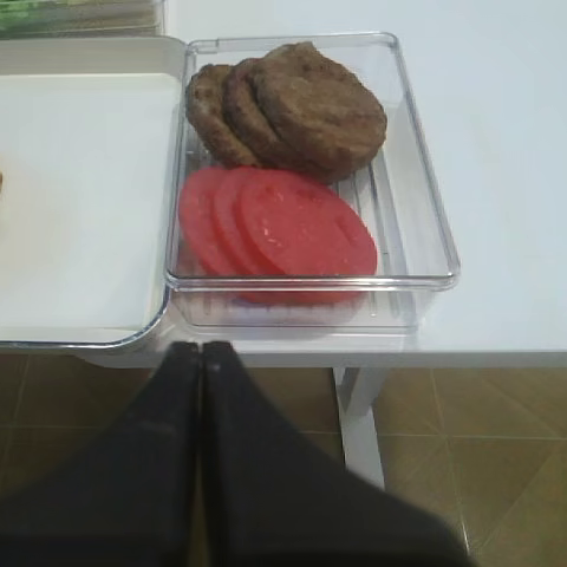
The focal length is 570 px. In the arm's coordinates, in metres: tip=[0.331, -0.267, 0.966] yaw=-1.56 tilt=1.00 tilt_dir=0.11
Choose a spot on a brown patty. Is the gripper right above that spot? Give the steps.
Brown patty: at (223, 144)
Where the gripper would land: (251, 552)
Offset right in the image ≈ -0.002 m
Offset up in the image ≈ 0.200 m
Image right, in the arm's axes = (cos(yaw), sin(yaw)) = (cos(-1.56), sin(-1.56)) = (0.011, -1.000)
Image up, in the arm's axes = (-sin(yaw), cos(yaw)) = (1.000, 0.011)
Move = offset right × image right + offset up × image up = -0.002 × (0.011, -1.000) + 0.200 × (1.000, 0.011) = (0.200, 0.004) m
Goal = tip + move = (0.331, -0.267) + (0.200, 0.004) = (0.531, -0.263) m
Length of the move = √(0.200² + 0.004²) = 0.200 m
Lined up (within 0.02 m)? 0.200 ≥ 0.02, so no
